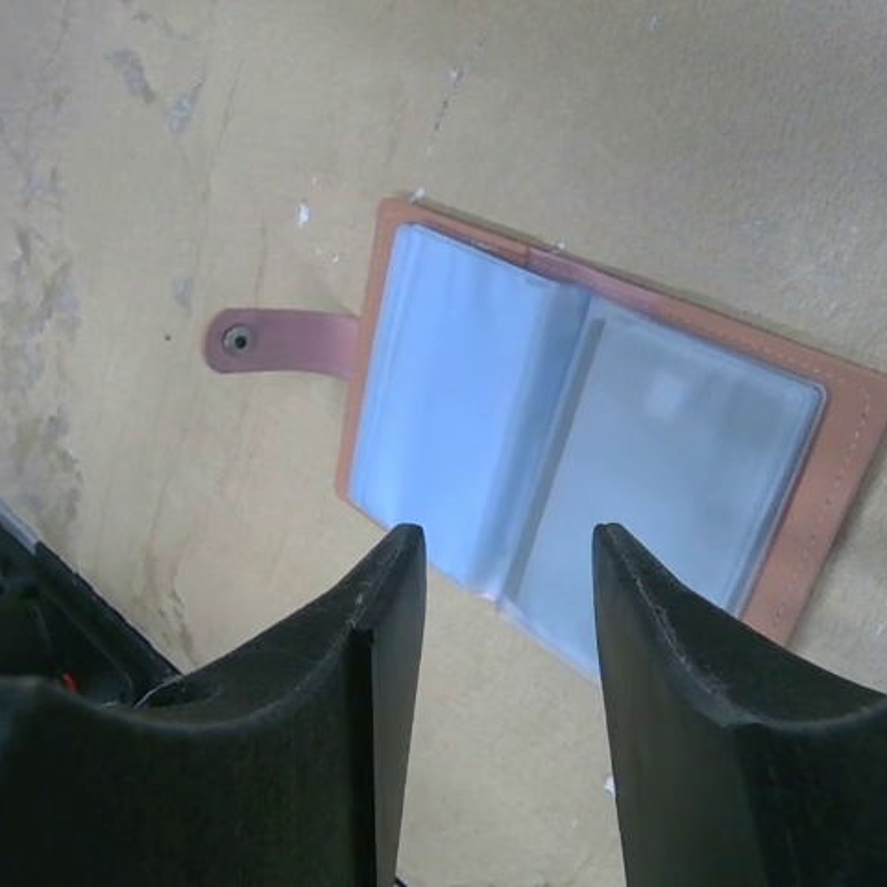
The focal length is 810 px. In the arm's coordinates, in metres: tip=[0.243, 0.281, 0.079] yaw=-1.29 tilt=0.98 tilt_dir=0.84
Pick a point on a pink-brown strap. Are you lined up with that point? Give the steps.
Pink-brown strap: pixel (263, 340)
Going straight down, the gripper lands at: (667, 494)
Error right in the picture ≈ -0.135 m
Error up in the picture ≈ 0.039 m
Picture right, in the arm's axes = (cos(yaw), sin(yaw)) = (cos(-1.29), sin(-1.29)) = (0.277, -0.961)
Picture up, in the arm's axes = (-sin(yaw), cos(yaw)) = (0.961, 0.277)
Move = error right × picture right + error up × picture up = -0.135 × (0.277, -0.961) + 0.039 × (0.961, 0.277) = (0.000, 0.141) m
Target = tip + move = (0.243, 0.281) + (0.000, 0.141) = (0.243, 0.422) m
Distance to move = √(0.000² + 0.141²) = 0.141 m
Lined up (within 0.02 m)? 0.141 ≥ 0.02, so no
